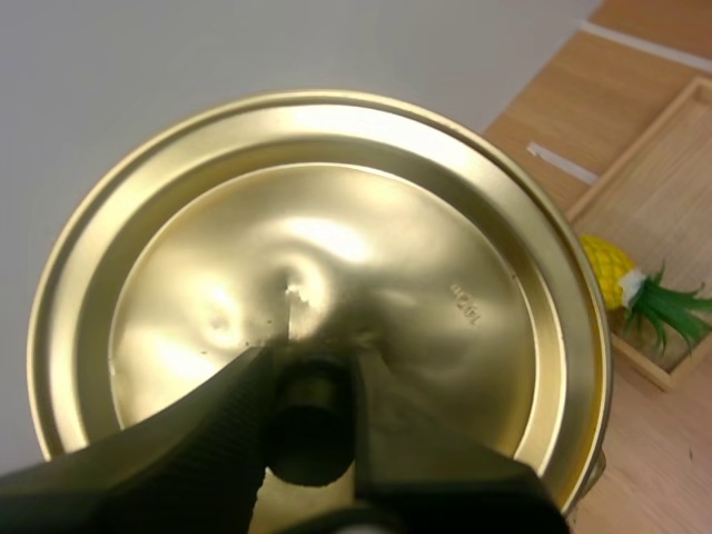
Q1. Estimate the extra distance from the camera to point (662, 255) compared with the lid near (334, 267). In centimetres, please.
A1. 25.0

Q2. Depth reading at point (75, 263)? In centimetres, please.
A2. 12.8

Q3. How much is the distance from point (95, 393) to the lid near (334, 267)? In centimetres, please.
A3. 8.7

Q4. How far away from the viewer does point (516, 251) sit? In centimetres, please.
A4. 13.0

